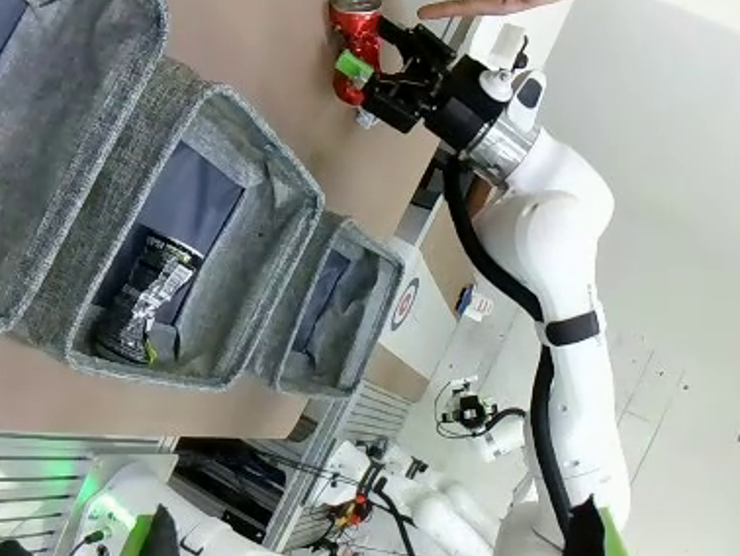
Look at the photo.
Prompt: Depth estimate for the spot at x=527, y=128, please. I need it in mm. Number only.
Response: 735

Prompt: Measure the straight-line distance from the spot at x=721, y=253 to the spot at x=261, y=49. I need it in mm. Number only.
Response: 3494

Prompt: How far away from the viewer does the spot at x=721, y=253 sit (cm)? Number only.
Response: 350.4

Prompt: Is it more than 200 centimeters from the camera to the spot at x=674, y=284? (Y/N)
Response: Y

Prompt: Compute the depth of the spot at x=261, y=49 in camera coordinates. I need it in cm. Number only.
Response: 62.8

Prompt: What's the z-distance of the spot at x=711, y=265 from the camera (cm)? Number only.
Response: 350.8

